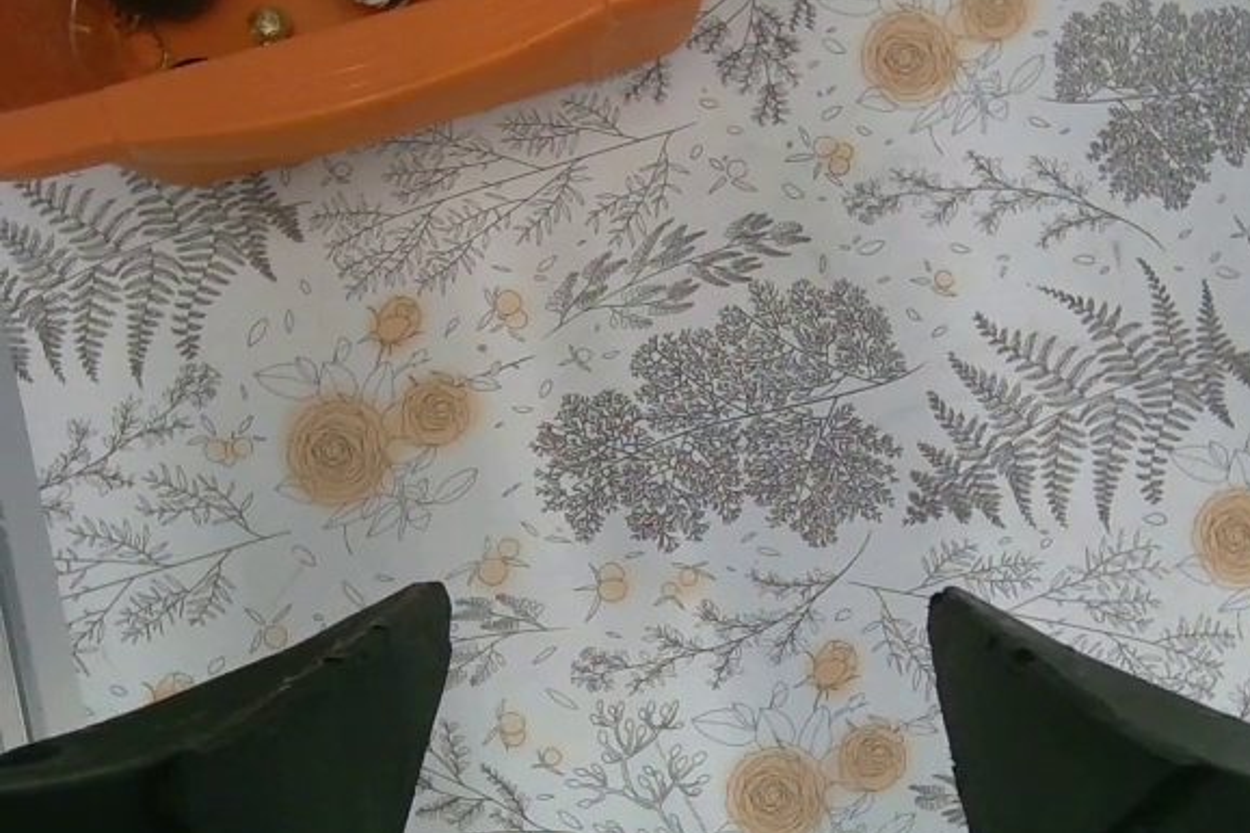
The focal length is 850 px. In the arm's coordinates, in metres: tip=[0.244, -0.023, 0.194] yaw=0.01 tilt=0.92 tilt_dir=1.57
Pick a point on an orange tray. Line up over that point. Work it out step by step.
Orange tray: pixel (362, 76)
Where the gripper would land: (679, 563)
Offset right in the image ~ -0.089 m
Offset up in the image ~ 0.134 m
Image right, in the arm's axes = (cos(yaw), sin(yaw)) = (cos(0.01), sin(0.01)) = (1.000, 0.010)
Image up, in the arm's axes = (-sin(yaw), cos(yaw)) = (-0.010, 1.000)
Move = offset right * image right + offset up * image up = -0.089 * (1.000, 0.010) + 0.134 * (-0.010, 1.000) = (-0.090, 0.133) m
New position = tip + move = (0.244, -0.023) + (-0.090, 0.133) = (0.154, 0.110) m
Distance to move = sqrt((-0.090)**2 + 0.133**2) = 0.161 m
Lined up already (within 0.02 m)? 0.161 >= 0.02, so no
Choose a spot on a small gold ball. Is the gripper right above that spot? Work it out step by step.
Small gold ball: pixel (267, 22)
Where the gripper would land: (679, 563)
Offset right in the image ~ -0.161 m
Offset up in the image ~ 0.206 m
Image right, in the arm's axes = (cos(yaw), sin(yaw)) = (cos(0.01), sin(0.01)) = (1.000, 0.010)
Image up, in the arm's axes = (-sin(yaw), cos(yaw)) = (-0.010, 1.000)
Move = offset right * image right + offset up * image up = -0.161 * (1.000, 0.010) + 0.206 * (-0.010, 1.000) = (-0.163, 0.204) m
New position = tip + move = (0.244, -0.023) + (-0.163, 0.204) = (0.081, 0.181) m
Distance to move = sqrt((-0.163)**2 + 0.204**2) = 0.261 m
Lined up (within 0.02 m)? 0.261 >= 0.02, so no
